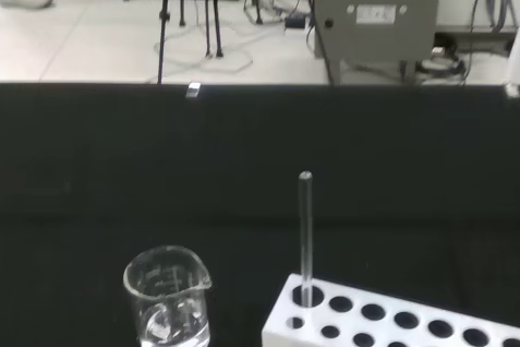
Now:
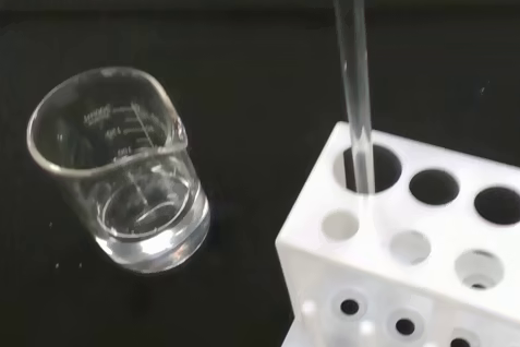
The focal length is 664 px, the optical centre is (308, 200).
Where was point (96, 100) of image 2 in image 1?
[155, 264]
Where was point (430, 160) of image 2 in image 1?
[339, 292]
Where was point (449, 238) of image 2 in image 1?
[349, 326]
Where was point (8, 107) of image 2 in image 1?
[71, 274]
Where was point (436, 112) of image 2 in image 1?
[342, 277]
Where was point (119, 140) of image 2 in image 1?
[161, 288]
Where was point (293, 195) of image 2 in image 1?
[259, 323]
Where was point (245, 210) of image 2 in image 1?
[230, 332]
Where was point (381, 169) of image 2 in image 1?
[314, 296]
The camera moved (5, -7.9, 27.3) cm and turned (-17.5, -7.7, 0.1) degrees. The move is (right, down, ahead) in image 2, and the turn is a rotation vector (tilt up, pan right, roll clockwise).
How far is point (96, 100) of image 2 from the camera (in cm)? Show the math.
Match in image 1: (155, 264)
Lens distortion: small
Corrected for the turn = (155, 264) rotated by (17.5, 7.7, -0.1) degrees = (245, 60)
Parallax in x = 245 − 96 = 149 px
Pixels from centre = 245 − 308 = -63 px
Depth = (focal length × move right − pixels from centre × move ahead) ÷ parallax = (664 × 5 − (-63) × 27.3) ÷ 149 = (3320 − (-1719.9)) ÷ 149 = 5039.9 ÷ 149 = 33.8 cm
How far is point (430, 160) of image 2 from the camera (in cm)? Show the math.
Match in image 1: (339, 292)
Lens distortion: small
Corrected for the turn = (339, 292) rotated by (17.5, 7.7, -0.1) degrees = (431, 87)
Parallax in y = 87 − 160 = -73 px
Pixels from centre = 87 − 200 = -113 px
Depth = (focal length × move down − pixels from centre × move ahead) ÷ parallax = (664 × (-7.9) − (-113) × 27.3) ÷ (-73) = (-5245.6 − (-3084.9)) ÷ (-73) = -2160.7 ÷ (-73) = 29.6 cm
